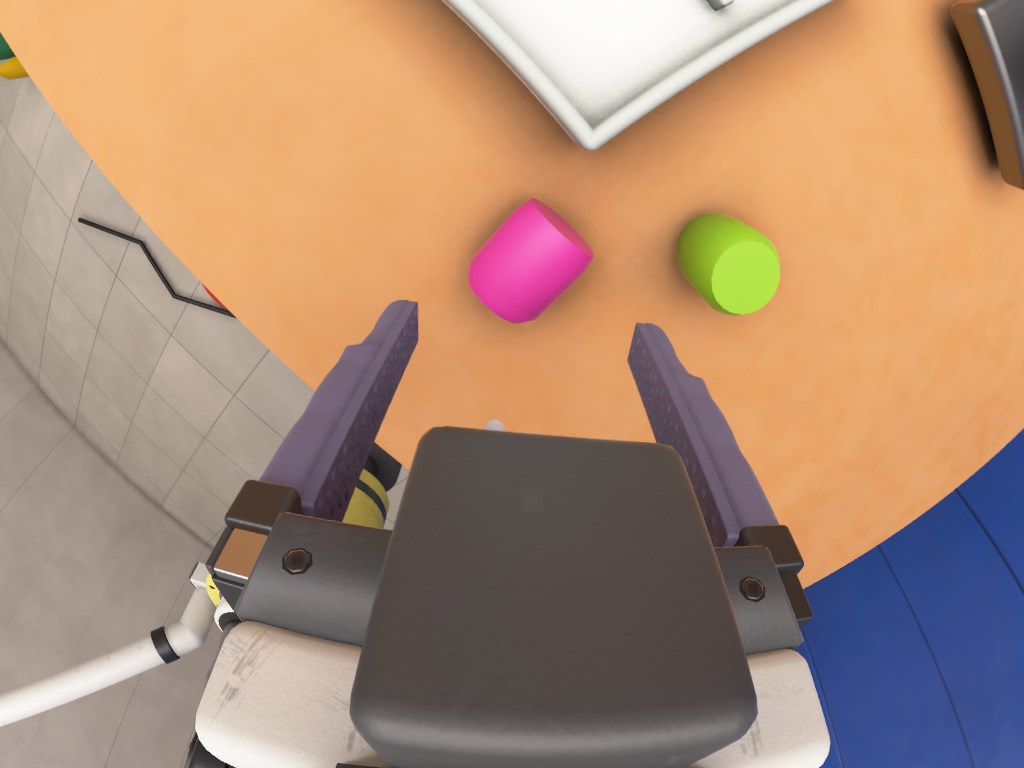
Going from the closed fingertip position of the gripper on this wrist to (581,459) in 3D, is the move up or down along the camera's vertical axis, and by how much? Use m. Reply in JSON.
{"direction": "down", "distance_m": 0.028}

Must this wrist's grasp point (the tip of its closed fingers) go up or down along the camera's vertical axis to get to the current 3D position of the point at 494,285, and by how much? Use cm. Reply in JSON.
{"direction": "up", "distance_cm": 2.4}

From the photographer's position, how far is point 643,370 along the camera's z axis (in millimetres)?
150

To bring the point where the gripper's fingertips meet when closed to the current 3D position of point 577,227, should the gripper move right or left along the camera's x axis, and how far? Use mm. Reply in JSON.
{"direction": "right", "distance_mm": 29}

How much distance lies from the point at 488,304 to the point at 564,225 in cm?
5.3

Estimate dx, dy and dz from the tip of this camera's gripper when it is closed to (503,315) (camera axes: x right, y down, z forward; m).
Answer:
(-0.009, -0.012, 0.041)

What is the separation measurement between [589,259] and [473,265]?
54mm

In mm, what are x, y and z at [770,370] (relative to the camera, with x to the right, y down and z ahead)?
(170, -9, 263)

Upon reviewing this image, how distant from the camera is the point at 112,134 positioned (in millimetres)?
180

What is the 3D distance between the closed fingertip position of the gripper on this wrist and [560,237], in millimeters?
48

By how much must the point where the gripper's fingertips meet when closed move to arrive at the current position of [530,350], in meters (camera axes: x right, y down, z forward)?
(0.006, 0.000, 0.095)

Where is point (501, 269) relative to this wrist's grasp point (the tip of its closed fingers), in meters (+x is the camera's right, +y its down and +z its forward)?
(-0.010, -0.031, 0.028)

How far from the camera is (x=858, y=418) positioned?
0.282 meters

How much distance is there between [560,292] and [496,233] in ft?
0.133

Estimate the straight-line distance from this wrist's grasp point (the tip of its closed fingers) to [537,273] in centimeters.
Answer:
3.8

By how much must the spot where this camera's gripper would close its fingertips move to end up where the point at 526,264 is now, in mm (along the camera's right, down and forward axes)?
(1, -32, 23)

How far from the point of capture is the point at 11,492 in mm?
1013

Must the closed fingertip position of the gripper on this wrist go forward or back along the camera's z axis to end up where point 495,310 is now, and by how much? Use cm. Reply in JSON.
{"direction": "forward", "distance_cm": 3.9}

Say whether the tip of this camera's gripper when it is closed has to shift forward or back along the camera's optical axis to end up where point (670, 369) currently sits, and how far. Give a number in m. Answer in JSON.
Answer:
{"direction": "back", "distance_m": 0.034}

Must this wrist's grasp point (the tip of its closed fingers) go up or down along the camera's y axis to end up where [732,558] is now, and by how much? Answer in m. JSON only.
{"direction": "down", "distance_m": 0.048}
